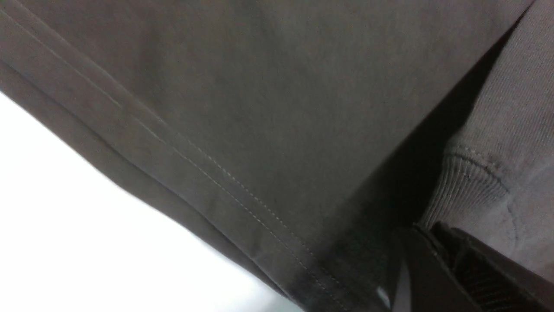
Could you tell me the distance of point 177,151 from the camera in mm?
168

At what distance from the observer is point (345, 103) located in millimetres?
175

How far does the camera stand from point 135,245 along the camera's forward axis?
177 mm

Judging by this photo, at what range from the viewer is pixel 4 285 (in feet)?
0.578

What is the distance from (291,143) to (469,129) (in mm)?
74

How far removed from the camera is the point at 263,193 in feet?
0.587

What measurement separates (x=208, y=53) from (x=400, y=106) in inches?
3.45

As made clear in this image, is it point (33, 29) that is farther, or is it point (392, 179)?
point (392, 179)

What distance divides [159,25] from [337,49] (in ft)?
0.241

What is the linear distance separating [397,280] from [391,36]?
0.349ft

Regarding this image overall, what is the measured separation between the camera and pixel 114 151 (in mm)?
166

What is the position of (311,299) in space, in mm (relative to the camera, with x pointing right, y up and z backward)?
(16, -68, -192)

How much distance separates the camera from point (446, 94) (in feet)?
0.579

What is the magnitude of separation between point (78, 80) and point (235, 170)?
7.3 cm

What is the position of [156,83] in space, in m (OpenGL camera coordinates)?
(-0.050, 0.031, -0.160)

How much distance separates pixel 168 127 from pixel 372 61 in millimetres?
92

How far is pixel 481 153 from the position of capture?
0.152 meters

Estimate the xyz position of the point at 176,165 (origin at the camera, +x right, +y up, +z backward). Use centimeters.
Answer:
(-4.4, -0.2, -17.0)

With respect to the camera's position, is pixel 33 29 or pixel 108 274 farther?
pixel 108 274

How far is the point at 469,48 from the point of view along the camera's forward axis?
17.3 cm
